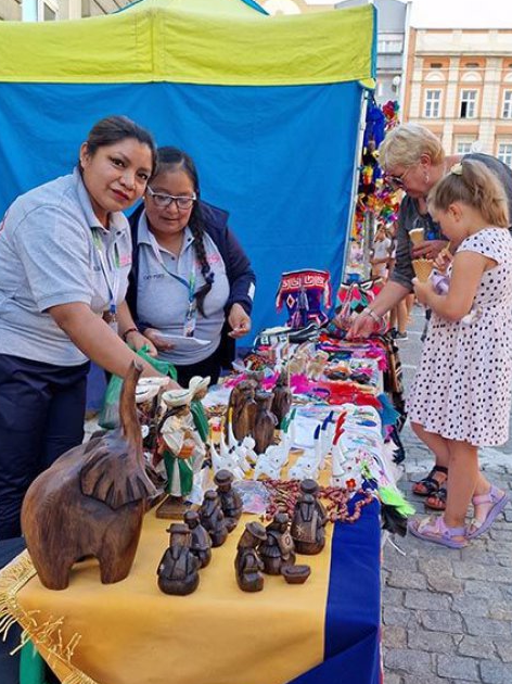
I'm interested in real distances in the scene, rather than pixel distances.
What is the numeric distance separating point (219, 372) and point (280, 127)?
2301mm

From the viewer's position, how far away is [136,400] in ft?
4.33

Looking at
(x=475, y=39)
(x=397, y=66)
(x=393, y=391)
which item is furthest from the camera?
(x=475, y=39)

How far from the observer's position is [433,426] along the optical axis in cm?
271

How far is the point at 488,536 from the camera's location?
10.1 ft

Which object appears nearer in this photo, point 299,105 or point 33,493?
point 33,493

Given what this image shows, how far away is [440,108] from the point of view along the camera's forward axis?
47609 millimetres

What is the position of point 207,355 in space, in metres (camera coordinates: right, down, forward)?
(-0.21, 0.06, 2.78)

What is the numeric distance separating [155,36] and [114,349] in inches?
132

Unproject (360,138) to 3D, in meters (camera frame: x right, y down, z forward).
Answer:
(0.73, -1.41, 4.45)

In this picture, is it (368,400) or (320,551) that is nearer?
(320,551)

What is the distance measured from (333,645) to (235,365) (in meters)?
1.65

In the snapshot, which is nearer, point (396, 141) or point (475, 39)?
point (396, 141)

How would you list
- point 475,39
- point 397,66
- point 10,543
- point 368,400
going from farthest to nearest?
point 475,39
point 397,66
point 368,400
point 10,543

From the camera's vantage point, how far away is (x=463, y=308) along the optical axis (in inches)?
95.5

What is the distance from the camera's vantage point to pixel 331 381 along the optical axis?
2.65 m

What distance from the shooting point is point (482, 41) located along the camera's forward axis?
46.3 m

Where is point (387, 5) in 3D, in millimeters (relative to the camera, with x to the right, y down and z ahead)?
(2285, -5807, 11257)

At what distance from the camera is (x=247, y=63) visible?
172 inches

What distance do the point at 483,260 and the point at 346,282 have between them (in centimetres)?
215

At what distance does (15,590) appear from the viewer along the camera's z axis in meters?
1.16

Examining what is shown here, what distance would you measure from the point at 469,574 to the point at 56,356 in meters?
1.98

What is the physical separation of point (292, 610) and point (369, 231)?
6.51 metres
